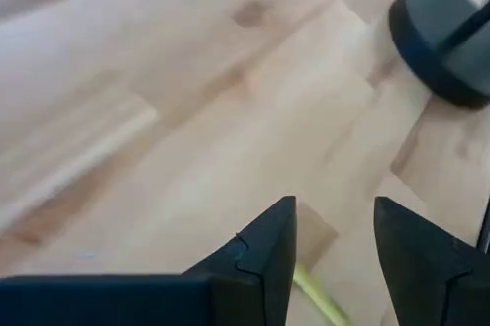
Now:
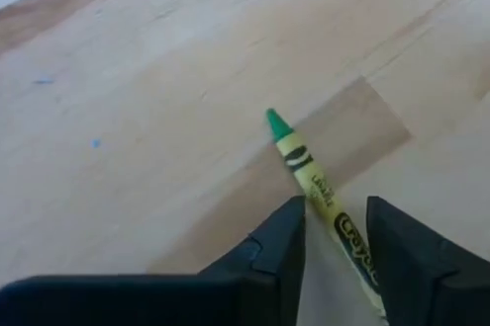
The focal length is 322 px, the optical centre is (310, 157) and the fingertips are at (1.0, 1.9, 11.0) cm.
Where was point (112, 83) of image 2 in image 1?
[140, 242]
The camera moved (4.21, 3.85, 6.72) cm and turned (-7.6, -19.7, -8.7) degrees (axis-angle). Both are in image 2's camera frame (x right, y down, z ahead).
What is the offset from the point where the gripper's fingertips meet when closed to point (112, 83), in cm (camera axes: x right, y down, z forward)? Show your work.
Match in image 1: (140, 242)
Lens distortion: small
With the camera's turn undone = (140, 242) rotated by (7.6, 19.7, 8.7) degrees = (260, 175)
Shift in x = 260 − 112 = 148 px
Pixels from centre = 260 − 310 = -50 px
Depth = (focal length × move right − pixels from centre × move ahead) / shift = (322 × 4.21 − (-50) × 6.72) / 148 = (1355.62 − (-336)) / 148 = 1691.62 / 148 = 11.4 cm
Right of the camera = (x − centre x) × depth / focal length = (112 − 310) × 11.4 / 322 = -7.0 cm
Down from the camera = (y − centre y) × depth / focal length = (83 − 157) × 11.4 / 322 = -2.6 cm
From the fingertips = (right, down, depth) − fingertips = (-7.0, -2.6, 11.4) − (1.0, 1.9, 11.0) = (-8.0, -4.5, 0.4) cm
If I closed now, would that point be between the fingertips? no
